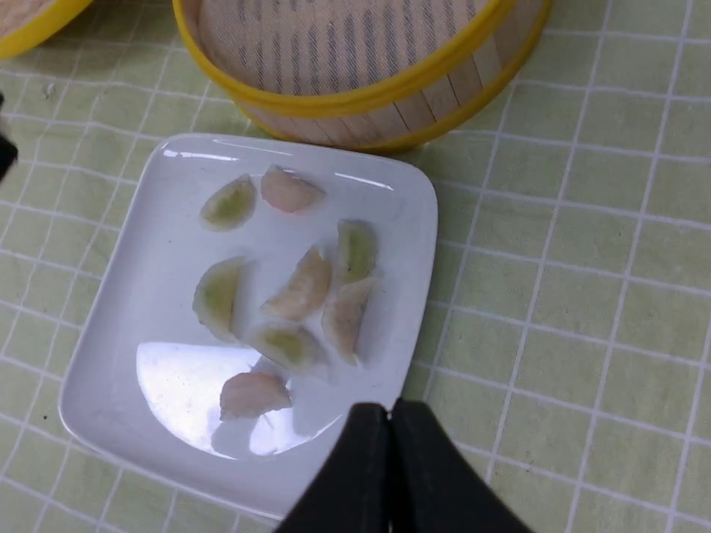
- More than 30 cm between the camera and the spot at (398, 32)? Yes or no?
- Yes
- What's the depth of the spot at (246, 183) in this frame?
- 48.4 cm
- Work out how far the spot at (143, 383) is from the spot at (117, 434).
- 3.7 cm
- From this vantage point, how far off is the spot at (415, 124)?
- 43.8 cm
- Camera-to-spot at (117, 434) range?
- 45.7 cm
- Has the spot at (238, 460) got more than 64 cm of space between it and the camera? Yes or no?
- No
